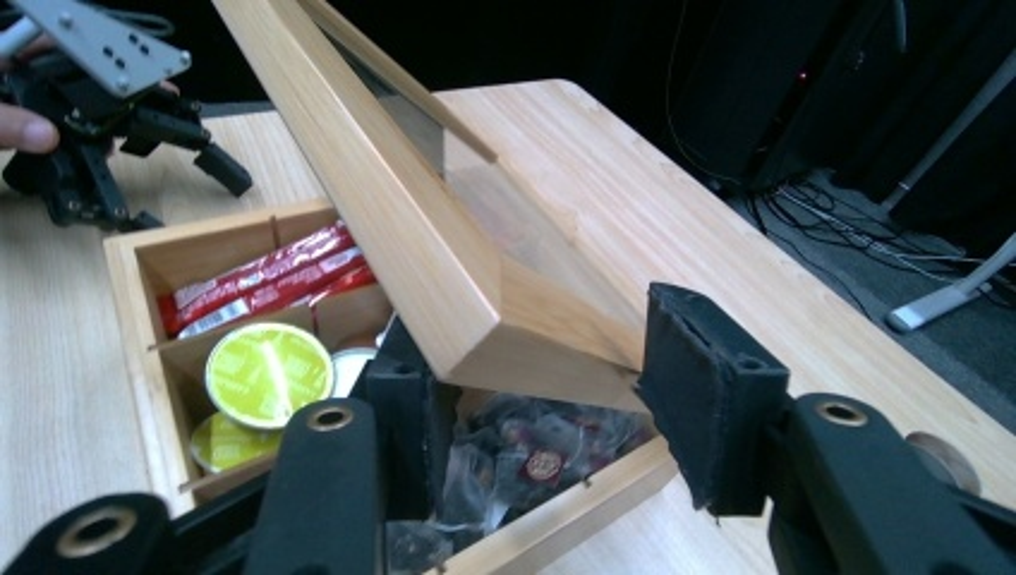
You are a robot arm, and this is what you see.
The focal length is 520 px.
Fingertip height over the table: 198 mm.
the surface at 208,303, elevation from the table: 47 mm.
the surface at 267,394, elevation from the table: 69 mm.
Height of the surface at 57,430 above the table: 0 mm.
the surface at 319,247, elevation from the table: 64 mm.
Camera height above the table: 280 mm.
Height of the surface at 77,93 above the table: 102 mm.
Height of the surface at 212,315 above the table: 54 mm.
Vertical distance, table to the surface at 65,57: 121 mm.
